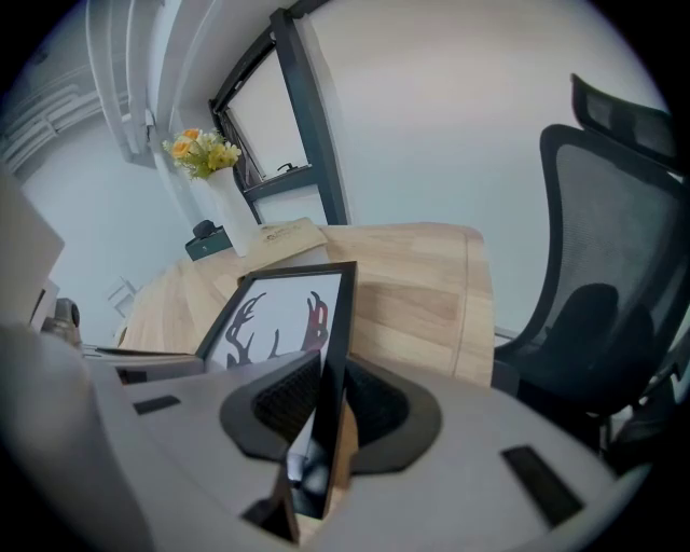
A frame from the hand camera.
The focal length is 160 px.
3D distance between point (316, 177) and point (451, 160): 57.0 cm.
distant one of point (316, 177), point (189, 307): Point (316, 177).
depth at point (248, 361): 12.3 cm.
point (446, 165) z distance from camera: 45.3 cm.
